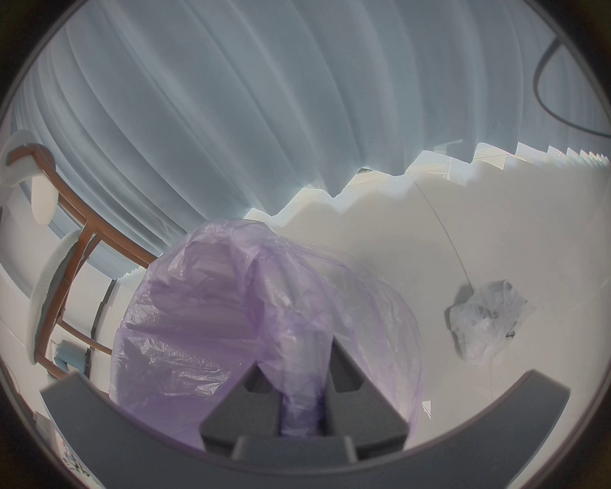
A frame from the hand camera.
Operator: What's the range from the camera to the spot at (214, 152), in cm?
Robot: 41.7cm
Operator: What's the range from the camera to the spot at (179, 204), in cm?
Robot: 52.3cm
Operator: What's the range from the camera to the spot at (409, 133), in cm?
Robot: 30.6cm
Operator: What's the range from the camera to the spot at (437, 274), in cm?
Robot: 24.1cm
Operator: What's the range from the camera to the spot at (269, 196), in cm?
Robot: 46.5cm
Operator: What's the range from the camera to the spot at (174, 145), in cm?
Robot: 34.5cm
